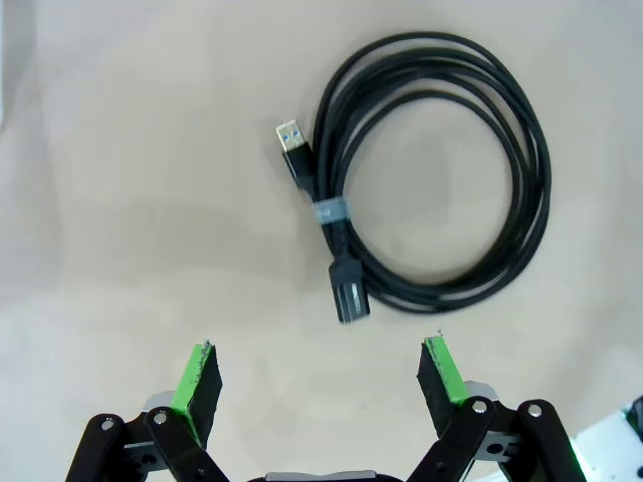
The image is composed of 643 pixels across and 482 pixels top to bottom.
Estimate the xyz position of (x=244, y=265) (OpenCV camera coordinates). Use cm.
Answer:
(-4.3, 1.0, 20.2)

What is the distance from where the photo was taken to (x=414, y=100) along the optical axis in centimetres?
18.6

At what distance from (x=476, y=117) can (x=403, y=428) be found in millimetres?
222

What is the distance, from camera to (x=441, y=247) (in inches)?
8.28

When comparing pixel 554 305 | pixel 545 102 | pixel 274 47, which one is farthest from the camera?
pixel 554 305

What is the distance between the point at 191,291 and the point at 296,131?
0.109 meters

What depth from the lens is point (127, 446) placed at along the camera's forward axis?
0.268 ft

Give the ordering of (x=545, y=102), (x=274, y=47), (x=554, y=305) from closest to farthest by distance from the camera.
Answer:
(x=274, y=47) → (x=545, y=102) → (x=554, y=305)

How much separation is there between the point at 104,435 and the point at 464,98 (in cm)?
22.4

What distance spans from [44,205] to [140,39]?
11.5 centimetres

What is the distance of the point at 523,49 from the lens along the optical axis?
18.2 centimetres

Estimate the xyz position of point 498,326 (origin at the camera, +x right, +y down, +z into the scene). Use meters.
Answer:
(0.125, 0.056, 0.231)

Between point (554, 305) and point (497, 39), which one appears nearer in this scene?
point (497, 39)

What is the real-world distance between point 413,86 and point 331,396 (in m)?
0.200

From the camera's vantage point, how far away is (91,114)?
6.66 inches

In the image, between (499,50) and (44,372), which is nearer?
(499,50)

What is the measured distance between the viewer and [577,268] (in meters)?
0.227

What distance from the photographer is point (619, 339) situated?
10.07 inches

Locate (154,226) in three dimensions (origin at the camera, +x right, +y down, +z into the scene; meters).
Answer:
(-0.094, -0.012, 0.190)

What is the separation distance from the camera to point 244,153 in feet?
0.608

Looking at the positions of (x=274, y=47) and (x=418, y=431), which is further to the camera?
(x=418, y=431)

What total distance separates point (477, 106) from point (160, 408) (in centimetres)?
21.1

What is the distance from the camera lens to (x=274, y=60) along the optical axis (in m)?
0.174
